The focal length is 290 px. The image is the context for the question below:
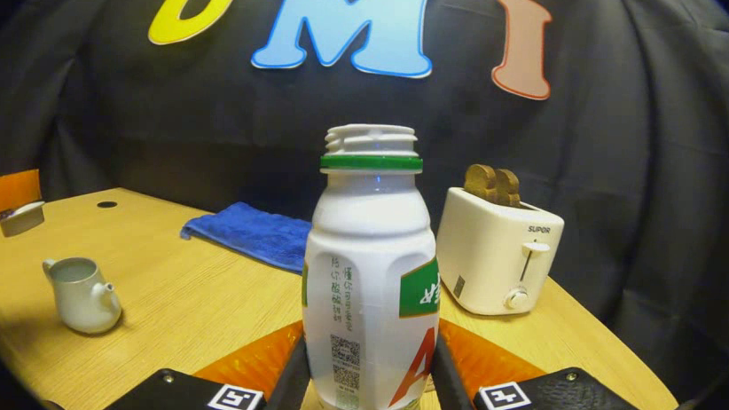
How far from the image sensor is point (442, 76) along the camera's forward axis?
0.459 metres

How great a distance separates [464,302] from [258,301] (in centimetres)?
25.8

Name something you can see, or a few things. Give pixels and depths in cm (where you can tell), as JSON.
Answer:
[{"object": "uncapped water bottle", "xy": [369, 291]}, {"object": "bench", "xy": [189, 309], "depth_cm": 25.2}]

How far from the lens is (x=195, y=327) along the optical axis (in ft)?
0.743

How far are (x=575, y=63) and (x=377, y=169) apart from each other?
701 millimetres

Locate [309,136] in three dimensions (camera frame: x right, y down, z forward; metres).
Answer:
(-0.101, -0.143, 0.499)

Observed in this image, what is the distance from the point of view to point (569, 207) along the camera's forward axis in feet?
1.632

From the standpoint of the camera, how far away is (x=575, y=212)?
1.620ft

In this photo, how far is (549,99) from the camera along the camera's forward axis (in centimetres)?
46.6

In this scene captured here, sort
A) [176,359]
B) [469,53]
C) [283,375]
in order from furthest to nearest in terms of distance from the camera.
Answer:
[469,53] → [176,359] → [283,375]

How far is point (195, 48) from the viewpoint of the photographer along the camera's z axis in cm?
46.2

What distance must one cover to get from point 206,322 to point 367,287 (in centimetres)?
25.7

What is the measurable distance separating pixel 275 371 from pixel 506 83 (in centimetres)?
60.2

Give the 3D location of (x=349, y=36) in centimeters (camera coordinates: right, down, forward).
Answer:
(-2.9, -35.7, 44.3)

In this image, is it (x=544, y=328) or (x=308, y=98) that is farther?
(x=308, y=98)

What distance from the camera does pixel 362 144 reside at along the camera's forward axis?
0.086 meters

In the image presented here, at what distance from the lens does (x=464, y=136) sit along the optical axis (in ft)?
1.603

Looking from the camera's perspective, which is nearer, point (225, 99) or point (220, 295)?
point (220, 295)
